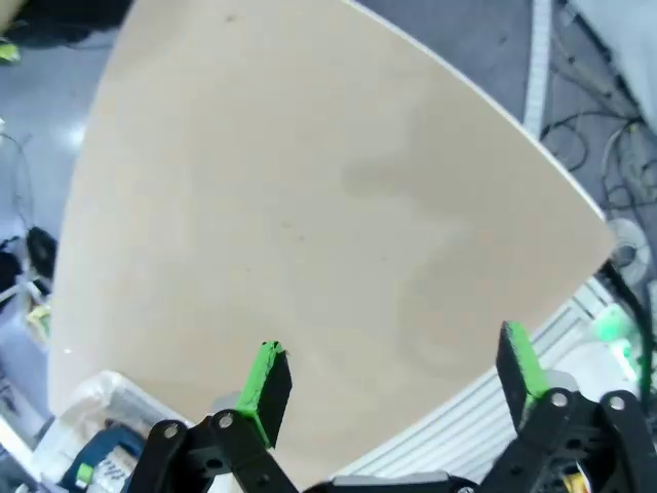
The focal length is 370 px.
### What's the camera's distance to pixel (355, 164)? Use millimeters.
It's about 342 mm away.

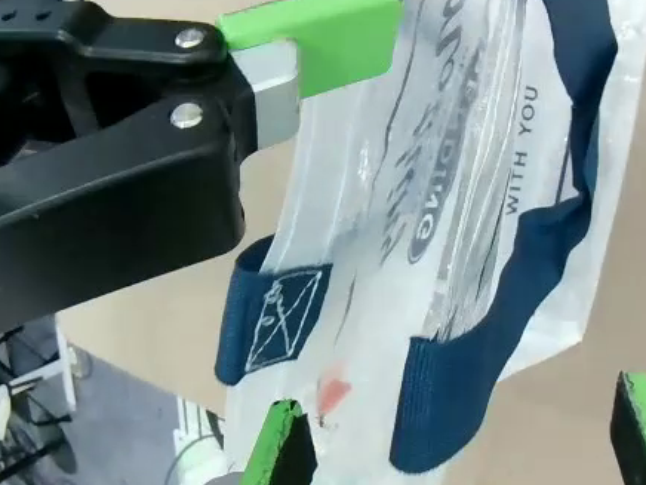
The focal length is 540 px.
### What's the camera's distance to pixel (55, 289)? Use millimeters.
It's about 91 mm away.

